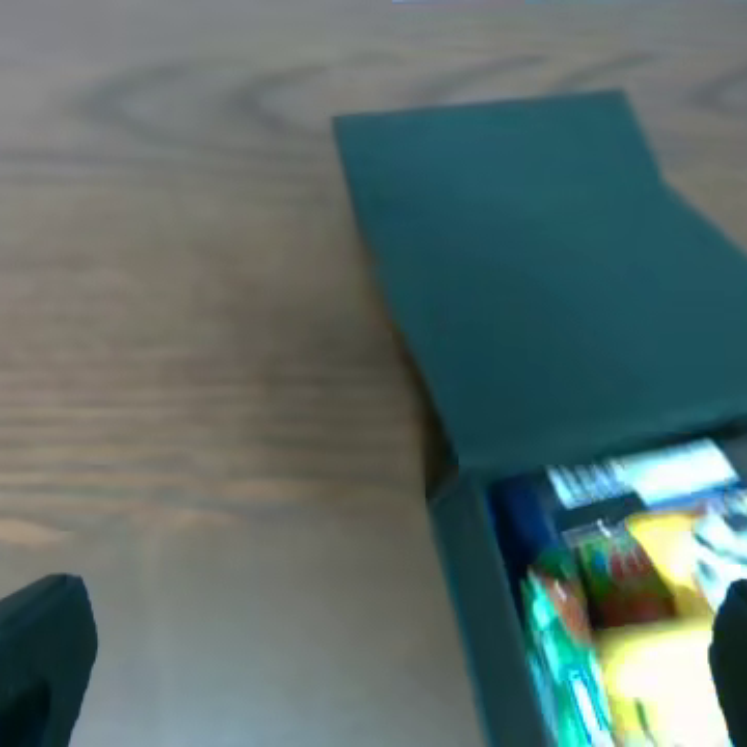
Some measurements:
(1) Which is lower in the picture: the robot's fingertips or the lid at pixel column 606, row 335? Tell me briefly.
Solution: The robot's fingertips are lower in the picture.
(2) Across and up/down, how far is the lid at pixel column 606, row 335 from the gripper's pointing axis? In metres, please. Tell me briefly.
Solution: Shift 0.100 m right and 0.052 m down.
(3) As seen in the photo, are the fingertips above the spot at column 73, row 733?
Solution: Yes.
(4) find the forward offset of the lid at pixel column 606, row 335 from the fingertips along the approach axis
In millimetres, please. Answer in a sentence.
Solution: The fingertips would come level with the lid at pixel column 606, row 335 after a forward move of 225 mm.
